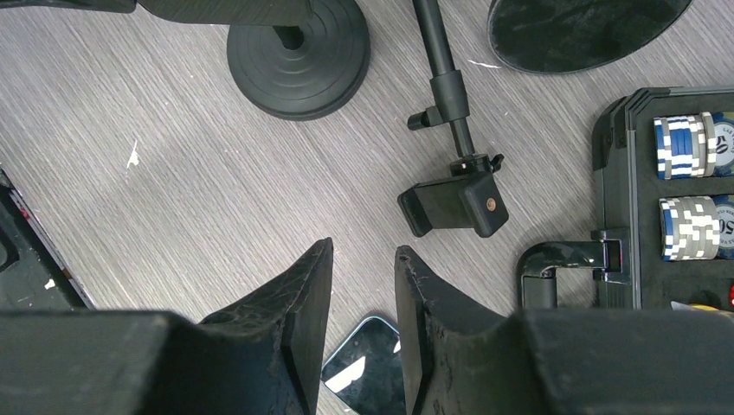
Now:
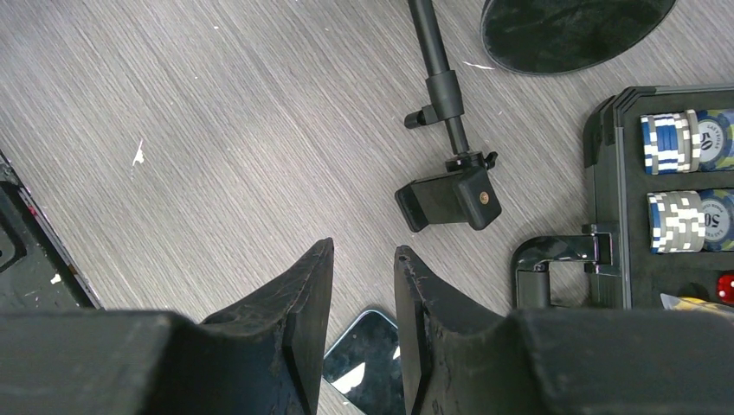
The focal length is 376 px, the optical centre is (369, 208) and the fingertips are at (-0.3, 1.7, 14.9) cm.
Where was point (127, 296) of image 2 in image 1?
[123, 301]
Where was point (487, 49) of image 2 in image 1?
[494, 48]
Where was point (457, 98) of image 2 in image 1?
[462, 100]
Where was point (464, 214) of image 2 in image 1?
[469, 220]
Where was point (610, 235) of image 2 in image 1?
[620, 242]
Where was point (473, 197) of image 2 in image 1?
[480, 204]
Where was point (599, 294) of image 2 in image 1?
[607, 301]
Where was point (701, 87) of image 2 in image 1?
[716, 88]
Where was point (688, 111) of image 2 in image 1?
[703, 113]
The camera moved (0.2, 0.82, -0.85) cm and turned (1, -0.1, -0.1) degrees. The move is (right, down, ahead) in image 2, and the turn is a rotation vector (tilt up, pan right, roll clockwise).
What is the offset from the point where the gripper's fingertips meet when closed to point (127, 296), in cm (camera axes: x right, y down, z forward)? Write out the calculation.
Same point in image 1: (123, 301)
Lens distortion: small, but the point shifts too little to triangulate reliably
Depth by eye ≈ 31.7 cm
Right of the camera ≈ -20.6 cm
Down from the camera ≈ 7.5 cm
Offset = (right, down, depth) − fingertips = (-20.6, 7.5, 31.7) − (-0.3, 1.7, 14.9) = (-20.3, 5.8, 16.8) cm
Would the fingertips close on that exact spot? no
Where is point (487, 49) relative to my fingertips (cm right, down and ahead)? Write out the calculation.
Same point in image 1: (494, 48)
Lens distortion: small
Corrected for the turn = (494, 48) rotated by (-1, 0.1, 0.1) degrees = (494, 56)
Disparity in x = 494 − 487 = 7 px, too small to triangulate
Depth by eye ≈ 27.2 cm
Right of the camera ≈ 8.7 cm
Down from the camera ≈ -11.6 cm
Offset = (right, down, depth) − fingertips = (8.7, -11.6, 27.2) − (-0.3, 1.7, 14.9) = (9.0, -13.3, 12.3) cm
Would the fingertips close on that exact spot? no
